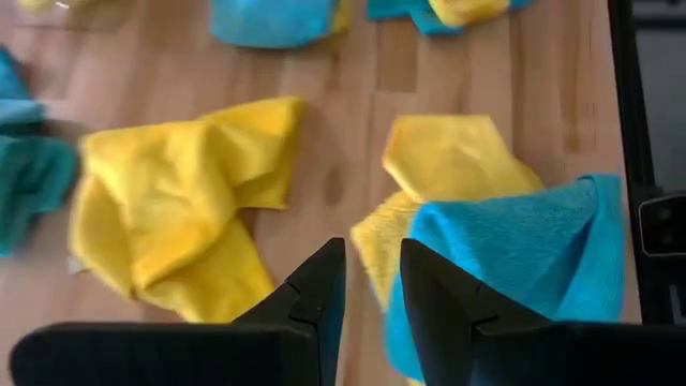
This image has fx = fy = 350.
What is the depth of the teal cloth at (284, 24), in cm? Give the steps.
True span ≈ 12.3 cm
Edge pixels: (210, 24), (331, 24)
Span in pixels = 331 - 210 = 121 px
Distance from the camera = focal length · true span / span in pixels = 350 · 12.3 / 121 = 35.6 cm
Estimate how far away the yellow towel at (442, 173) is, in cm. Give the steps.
True span ≈ 13.9 cm
Edge pixels: (353, 243), (497, 132)
Span in pixels = √((497 - 353)² + (243 - 132)²) = 182 px
Distance from the camera = focal length · true span / span in pixels = 350 · 13.9 / 182 = 26.7 cm
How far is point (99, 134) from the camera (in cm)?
28.2
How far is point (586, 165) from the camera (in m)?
0.303
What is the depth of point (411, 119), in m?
0.283
